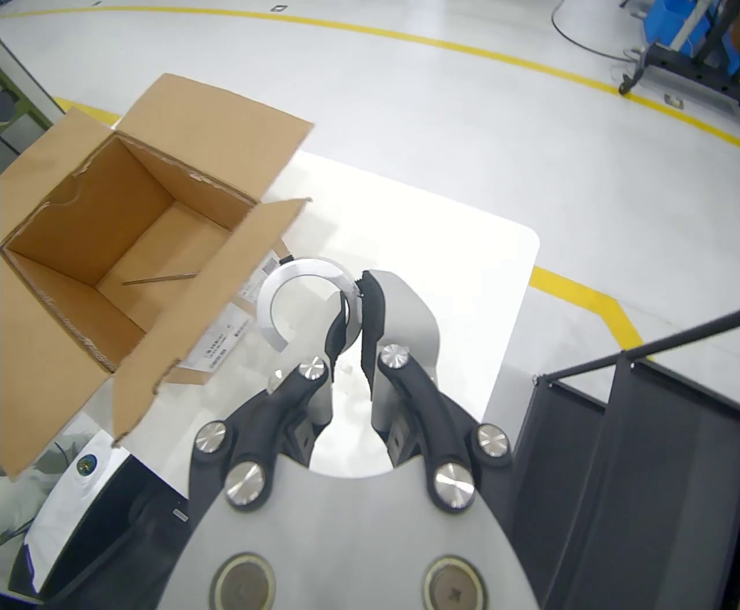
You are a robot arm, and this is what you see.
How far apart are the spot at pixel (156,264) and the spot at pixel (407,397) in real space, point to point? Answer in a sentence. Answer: The distance separating the spot at pixel (156,264) and the spot at pixel (407,397) is roughly 55.1 cm.
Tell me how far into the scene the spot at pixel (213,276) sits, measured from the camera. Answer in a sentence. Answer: Measured from the camera, the spot at pixel (213,276) is 23.8 cm away.
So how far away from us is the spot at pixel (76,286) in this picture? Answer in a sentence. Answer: The camera is separated from the spot at pixel (76,286) by 41.4 cm.
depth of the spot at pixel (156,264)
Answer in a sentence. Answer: From the viewpoint of this photo, the spot at pixel (156,264) is 47.4 cm away.
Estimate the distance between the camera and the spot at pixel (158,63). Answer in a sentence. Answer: The spot at pixel (158,63) is at a depth of 176.7 cm.
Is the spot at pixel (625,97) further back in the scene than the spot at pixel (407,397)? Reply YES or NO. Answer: YES
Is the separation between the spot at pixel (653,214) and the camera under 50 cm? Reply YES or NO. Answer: NO
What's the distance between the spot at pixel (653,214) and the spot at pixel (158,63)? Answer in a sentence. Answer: Taking depth into account, the spot at pixel (653,214) and the spot at pixel (158,63) are 306.5 cm apart.
